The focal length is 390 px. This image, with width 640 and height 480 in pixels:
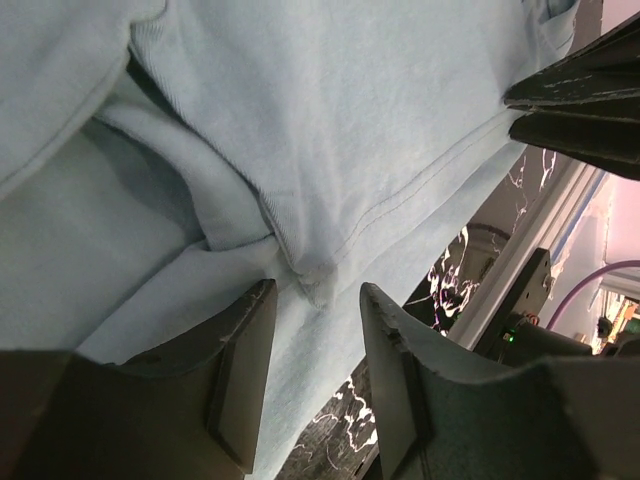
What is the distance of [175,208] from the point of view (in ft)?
0.386

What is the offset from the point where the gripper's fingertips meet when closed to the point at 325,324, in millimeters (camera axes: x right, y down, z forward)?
(4, 16, 23)

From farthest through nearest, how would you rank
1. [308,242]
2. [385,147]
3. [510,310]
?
1. [510,310]
2. [385,147]
3. [308,242]

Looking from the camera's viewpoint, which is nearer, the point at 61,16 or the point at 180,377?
the point at 180,377

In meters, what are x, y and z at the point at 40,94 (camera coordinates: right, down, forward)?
(-0.061, -0.032, 0.084)

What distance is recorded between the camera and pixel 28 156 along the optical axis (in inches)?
3.35

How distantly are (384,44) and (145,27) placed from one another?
0.305 feet

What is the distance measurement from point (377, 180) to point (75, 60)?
4.51 inches

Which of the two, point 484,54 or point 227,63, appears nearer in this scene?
point 227,63

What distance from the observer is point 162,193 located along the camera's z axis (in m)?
0.114

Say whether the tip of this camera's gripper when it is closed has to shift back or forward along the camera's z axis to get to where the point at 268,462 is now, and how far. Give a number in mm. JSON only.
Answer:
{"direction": "forward", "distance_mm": 21}

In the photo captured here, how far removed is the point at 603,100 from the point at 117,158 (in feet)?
0.679

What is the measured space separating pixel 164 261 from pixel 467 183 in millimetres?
176

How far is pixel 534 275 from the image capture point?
347mm

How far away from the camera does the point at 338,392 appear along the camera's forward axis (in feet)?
0.670

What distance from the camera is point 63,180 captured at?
0.309 ft

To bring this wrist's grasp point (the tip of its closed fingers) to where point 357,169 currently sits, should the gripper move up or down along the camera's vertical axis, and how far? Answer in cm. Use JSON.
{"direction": "up", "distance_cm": 4.9}

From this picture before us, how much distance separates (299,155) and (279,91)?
0.070 feet

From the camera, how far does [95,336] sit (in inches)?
4.23

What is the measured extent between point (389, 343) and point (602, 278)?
0.645m

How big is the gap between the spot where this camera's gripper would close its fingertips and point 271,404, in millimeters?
54

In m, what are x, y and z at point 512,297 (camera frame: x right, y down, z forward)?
(0.165, 0.047, 0.335)

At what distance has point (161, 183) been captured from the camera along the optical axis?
0.371 feet

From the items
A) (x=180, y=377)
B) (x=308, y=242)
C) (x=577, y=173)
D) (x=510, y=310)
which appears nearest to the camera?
(x=180, y=377)

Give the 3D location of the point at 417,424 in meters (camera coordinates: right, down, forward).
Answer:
(0.018, 0.033, 0.072)

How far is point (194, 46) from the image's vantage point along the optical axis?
10.3cm
